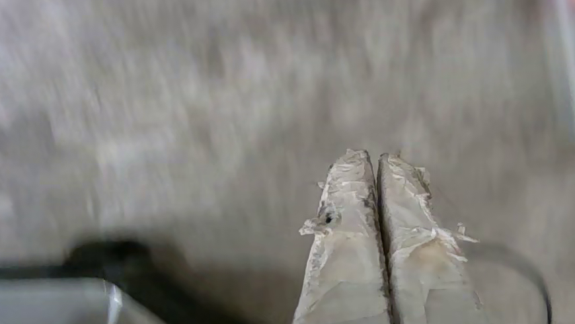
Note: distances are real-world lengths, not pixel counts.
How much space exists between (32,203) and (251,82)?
0.365 m

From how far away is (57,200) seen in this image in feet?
2.133

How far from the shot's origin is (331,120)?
57.6 centimetres

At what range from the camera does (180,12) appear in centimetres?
60.9

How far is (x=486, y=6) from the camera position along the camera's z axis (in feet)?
1.756

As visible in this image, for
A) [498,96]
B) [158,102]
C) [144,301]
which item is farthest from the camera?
[158,102]

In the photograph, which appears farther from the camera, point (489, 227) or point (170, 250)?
point (170, 250)

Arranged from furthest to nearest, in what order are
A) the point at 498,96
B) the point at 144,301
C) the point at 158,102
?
the point at 158,102, the point at 498,96, the point at 144,301

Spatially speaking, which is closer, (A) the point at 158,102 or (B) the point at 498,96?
(B) the point at 498,96

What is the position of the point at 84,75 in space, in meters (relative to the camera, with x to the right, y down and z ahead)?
(-0.278, -0.119, 0.637)

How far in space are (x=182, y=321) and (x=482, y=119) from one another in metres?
0.430

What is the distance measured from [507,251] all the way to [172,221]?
465 mm

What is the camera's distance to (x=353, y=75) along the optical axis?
569 millimetres

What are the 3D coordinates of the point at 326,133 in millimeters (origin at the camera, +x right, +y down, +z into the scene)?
(53, -38, 578)

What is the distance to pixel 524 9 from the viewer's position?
0.526 m

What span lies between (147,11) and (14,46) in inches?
7.86

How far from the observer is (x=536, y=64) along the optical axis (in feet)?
1.721

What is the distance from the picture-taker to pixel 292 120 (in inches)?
23.04

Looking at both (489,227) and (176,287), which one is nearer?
(176,287)

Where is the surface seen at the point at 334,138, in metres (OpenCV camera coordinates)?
(0.064, -0.031, 0.576)

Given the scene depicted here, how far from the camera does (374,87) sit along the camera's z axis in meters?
0.564

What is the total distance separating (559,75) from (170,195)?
1.741 ft

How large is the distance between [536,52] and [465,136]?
0.138 meters
